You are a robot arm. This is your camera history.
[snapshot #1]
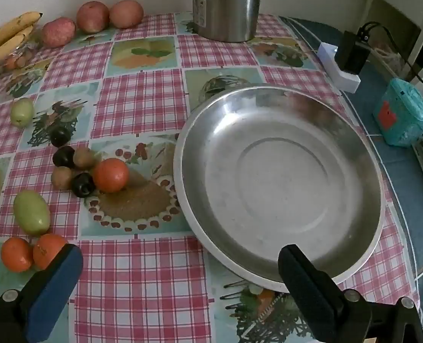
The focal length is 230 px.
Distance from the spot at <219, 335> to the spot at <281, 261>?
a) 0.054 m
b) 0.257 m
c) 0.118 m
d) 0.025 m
c
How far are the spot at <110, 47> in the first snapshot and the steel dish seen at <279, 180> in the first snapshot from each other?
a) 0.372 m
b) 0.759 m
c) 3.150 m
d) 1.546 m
a
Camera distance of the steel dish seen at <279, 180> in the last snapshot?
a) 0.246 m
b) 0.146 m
a
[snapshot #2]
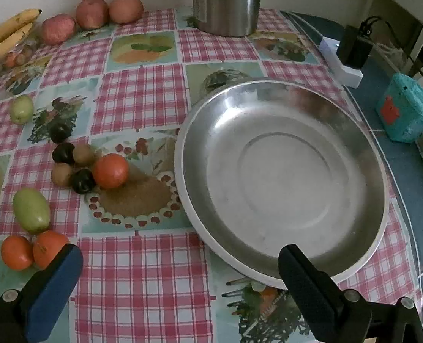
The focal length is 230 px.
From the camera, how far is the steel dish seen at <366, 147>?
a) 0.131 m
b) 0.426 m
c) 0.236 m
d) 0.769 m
c
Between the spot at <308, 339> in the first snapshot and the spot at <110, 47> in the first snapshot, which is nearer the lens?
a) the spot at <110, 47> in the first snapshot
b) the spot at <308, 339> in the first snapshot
b
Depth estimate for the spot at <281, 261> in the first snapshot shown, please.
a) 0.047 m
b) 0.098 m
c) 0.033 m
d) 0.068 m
b
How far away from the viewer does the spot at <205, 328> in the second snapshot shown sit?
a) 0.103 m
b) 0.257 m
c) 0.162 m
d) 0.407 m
c
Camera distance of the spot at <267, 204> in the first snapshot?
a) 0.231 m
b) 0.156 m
a
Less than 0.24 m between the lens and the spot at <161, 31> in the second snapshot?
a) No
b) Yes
a
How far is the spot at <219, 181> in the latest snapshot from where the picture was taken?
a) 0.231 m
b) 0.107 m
a
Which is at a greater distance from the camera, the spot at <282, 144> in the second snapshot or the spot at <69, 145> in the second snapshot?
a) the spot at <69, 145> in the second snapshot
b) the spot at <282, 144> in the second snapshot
b
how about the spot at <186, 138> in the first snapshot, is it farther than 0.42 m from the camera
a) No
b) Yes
a
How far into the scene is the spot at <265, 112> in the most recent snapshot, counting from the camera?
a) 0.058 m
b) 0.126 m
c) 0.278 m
c
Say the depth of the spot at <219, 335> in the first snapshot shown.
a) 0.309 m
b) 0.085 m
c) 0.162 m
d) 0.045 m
c
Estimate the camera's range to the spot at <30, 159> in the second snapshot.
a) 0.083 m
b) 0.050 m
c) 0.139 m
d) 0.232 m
d
